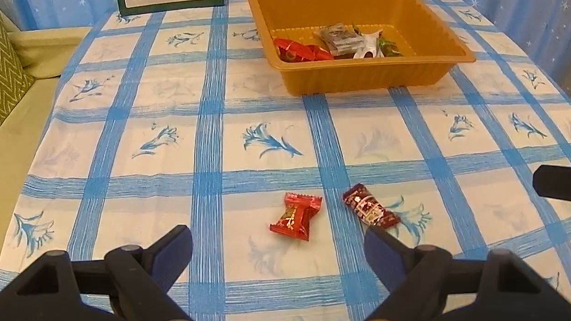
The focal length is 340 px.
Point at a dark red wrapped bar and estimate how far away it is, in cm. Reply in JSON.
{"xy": [369, 211], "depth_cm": 28.0}
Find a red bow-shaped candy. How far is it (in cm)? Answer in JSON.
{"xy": [297, 215], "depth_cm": 27.2}
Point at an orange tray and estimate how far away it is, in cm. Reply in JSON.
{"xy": [450, 34], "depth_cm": 41.5}
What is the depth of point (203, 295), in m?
0.240
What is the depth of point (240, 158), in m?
0.339
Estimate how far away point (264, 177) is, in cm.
32.3
